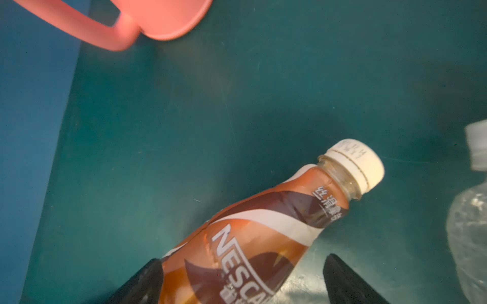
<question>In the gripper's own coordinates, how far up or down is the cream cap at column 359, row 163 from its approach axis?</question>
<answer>up: 48 mm</answer>
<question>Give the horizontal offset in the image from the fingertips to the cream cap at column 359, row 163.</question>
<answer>right: 60 mm</answer>
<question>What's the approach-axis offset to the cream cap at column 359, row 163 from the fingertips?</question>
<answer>14 mm</answer>
